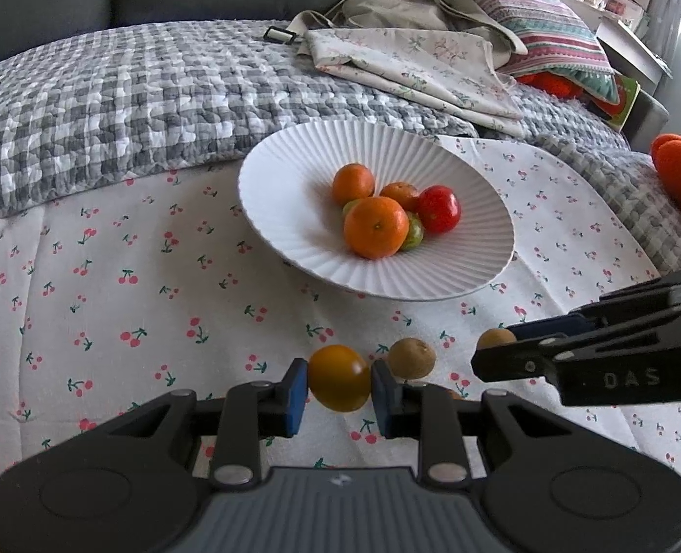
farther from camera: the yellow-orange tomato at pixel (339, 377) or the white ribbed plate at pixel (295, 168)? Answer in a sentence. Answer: As for the yellow-orange tomato at pixel (339, 377) and the white ribbed plate at pixel (295, 168), the farther away is the white ribbed plate.
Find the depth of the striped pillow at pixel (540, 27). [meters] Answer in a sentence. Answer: The striped pillow at pixel (540, 27) lies at roughly 0.492 m from the camera.
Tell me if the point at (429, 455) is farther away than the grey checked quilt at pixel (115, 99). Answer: No
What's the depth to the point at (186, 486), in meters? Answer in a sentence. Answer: The range from the camera to the point at (186, 486) is 0.053 m.
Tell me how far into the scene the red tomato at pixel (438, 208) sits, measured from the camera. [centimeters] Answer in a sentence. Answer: The range from the camera to the red tomato at pixel (438, 208) is 26.1 cm.
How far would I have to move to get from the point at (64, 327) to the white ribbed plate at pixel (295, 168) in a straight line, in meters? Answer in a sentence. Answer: The distance of the point at (64, 327) from the white ribbed plate at pixel (295, 168) is about 0.213 m.
